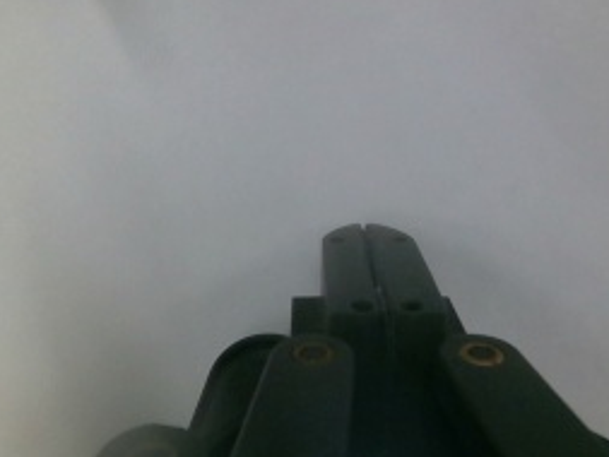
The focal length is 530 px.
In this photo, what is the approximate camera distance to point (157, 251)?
0.122 meters

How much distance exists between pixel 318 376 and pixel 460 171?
2.69 inches

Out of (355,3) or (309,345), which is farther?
(355,3)

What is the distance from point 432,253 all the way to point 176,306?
0.057 m

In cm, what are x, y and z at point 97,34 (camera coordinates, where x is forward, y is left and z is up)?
(14.1, 5.5, 5.1)

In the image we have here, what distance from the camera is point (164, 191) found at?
125mm

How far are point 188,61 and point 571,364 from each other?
0.112m

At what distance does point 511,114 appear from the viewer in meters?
0.116

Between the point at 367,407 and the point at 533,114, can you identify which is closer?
the point at 367,407

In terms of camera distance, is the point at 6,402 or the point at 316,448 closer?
the point at 316,448

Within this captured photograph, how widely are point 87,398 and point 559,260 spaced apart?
106 mm

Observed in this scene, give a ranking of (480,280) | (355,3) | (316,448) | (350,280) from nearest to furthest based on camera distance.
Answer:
(316,448)
(350,280)
(480,280)
(355,3)

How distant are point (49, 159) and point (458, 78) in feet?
0.335

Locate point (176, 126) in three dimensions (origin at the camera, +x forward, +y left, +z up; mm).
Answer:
(129, 31, 25)

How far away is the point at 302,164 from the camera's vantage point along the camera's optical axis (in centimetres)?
12.1

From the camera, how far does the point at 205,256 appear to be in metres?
0.119

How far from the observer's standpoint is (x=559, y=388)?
101 millimetres

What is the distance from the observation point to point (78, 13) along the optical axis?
144 mm

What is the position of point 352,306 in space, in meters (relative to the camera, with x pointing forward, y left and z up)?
(0.075, -0.007, -0.011)

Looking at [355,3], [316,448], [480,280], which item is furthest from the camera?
[355,3]

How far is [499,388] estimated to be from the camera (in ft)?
0.194

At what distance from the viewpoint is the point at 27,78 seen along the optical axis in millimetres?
141
